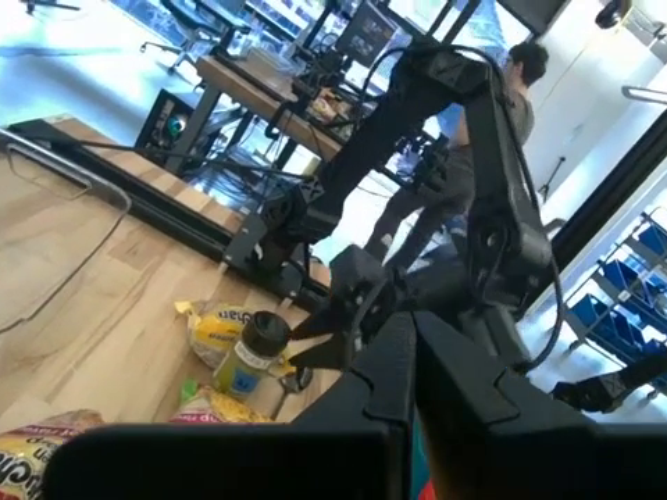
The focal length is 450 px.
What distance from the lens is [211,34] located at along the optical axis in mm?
4019

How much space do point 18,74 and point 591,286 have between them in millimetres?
4804

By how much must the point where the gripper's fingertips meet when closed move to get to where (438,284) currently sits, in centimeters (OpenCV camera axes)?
(8.1, 1.3, 31.7)

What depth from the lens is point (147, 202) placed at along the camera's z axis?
708 millimetres

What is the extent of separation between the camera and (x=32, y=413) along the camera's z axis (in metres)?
0.369

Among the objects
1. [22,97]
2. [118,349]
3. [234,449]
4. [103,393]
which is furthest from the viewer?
[22,97]

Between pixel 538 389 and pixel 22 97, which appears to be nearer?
pixel 538 389

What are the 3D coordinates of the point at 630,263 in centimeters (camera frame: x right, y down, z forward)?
(290.6, 13.0, 412.3)

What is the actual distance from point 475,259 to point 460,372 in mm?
341

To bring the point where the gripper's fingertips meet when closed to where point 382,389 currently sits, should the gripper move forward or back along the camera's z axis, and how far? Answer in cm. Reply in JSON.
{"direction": "back", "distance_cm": 4.1}

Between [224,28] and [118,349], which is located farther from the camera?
[224,28]

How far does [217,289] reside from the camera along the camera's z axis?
2.082 ft

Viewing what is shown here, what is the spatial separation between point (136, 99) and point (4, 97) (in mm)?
1041

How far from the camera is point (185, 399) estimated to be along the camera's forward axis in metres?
0.449

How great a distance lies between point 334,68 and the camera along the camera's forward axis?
2097mm

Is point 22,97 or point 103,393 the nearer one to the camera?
point 103,393

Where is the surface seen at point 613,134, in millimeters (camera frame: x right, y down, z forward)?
(2619, -1086, 3962)

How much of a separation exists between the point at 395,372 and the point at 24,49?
3.796 meters

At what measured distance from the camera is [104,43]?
13.016 ft

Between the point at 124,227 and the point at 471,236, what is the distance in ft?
1.543

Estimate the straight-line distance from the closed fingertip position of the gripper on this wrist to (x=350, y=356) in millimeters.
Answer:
327

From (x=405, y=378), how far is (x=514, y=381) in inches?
0.67

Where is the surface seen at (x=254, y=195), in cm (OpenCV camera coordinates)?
(-45.6, -32.4, 273.6)

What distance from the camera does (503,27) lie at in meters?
4.159

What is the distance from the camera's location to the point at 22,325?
42.8cm

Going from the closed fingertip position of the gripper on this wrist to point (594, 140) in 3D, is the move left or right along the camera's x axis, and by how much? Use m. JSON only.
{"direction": "right", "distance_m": 2.456}

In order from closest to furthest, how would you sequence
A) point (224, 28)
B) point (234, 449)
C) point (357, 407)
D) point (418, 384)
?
point (234, 449), point (357, 407), point (418, 384), point (224, 28)
